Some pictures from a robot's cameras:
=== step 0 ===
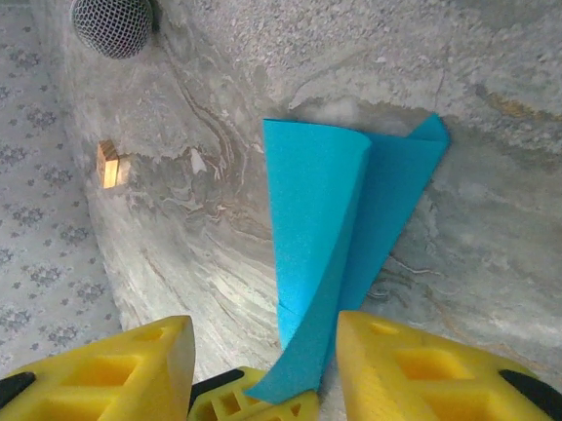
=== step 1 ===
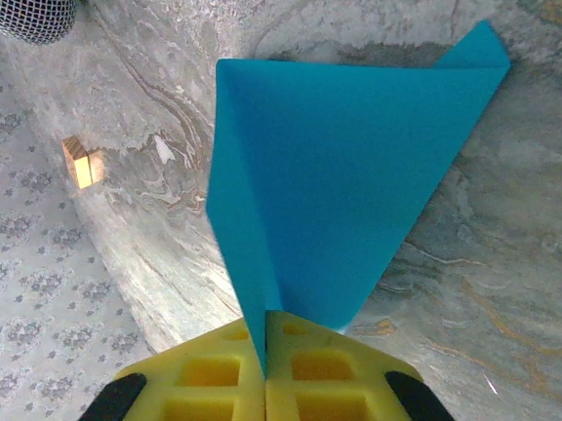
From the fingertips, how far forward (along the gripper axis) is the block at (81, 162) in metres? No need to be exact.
0.30 m
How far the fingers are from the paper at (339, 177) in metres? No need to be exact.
0.04 m
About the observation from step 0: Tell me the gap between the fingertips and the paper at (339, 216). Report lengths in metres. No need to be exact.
0.07 m
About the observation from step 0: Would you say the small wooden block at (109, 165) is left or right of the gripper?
left
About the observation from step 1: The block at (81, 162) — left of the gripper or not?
yes
